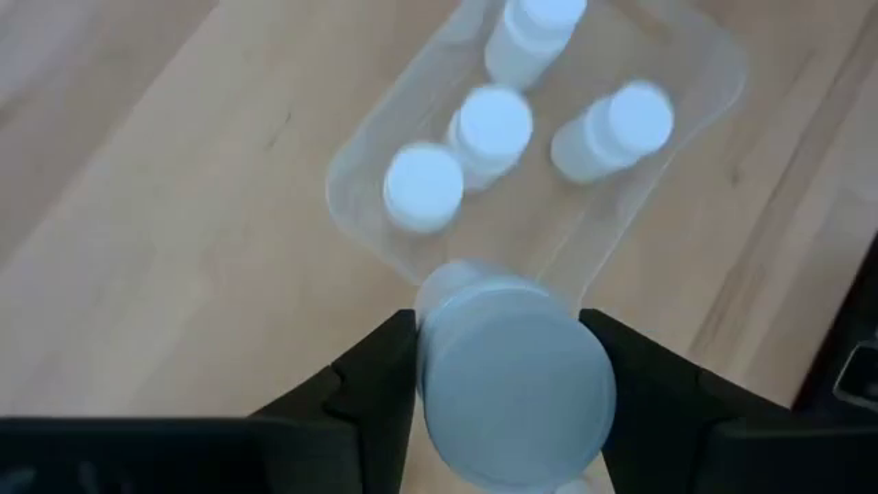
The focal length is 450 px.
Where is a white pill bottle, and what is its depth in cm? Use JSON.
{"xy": [515, 378], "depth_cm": 8.9}
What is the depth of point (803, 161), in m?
0.338
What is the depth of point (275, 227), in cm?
26.9
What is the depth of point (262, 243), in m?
0.268
